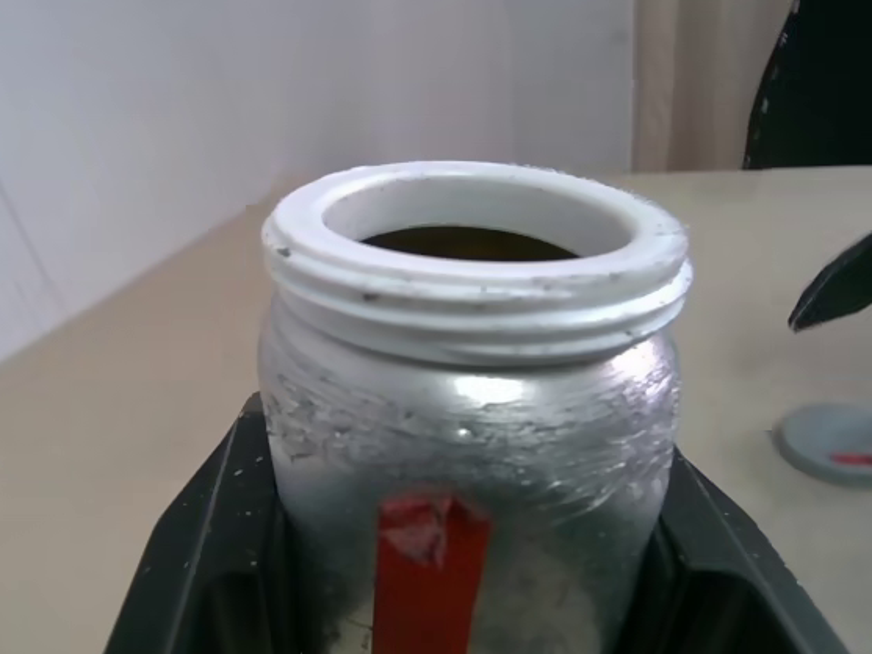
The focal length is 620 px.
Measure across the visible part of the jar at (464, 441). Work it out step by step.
True size ≈ 4.0 cm
Edges: (270, 436), (672, 447)
Size in pixels = √((672 − 270)² + (447 − 436)²) = 402 px
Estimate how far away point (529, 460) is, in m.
0.054
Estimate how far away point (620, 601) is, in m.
0.064
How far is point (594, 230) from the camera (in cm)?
6.6
